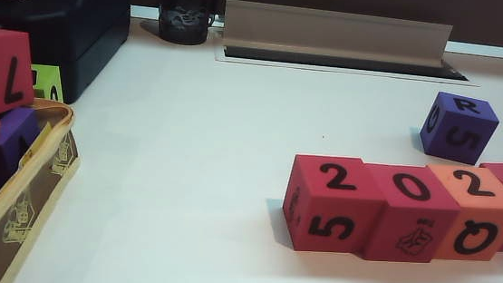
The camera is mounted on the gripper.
Input: If the arm on the image's right takes whichever of the two is further right, which does it take, the red block at pixel (333,199) or the orange block at pixel (474,239)?
Output: The orange block.
Input: If something were placed exactly halfway between the orange block at pixel (474,239) and the red block at pixel (333,199), would it appear to the left of the orange block at pixel (474,239)?
Output: Yes.
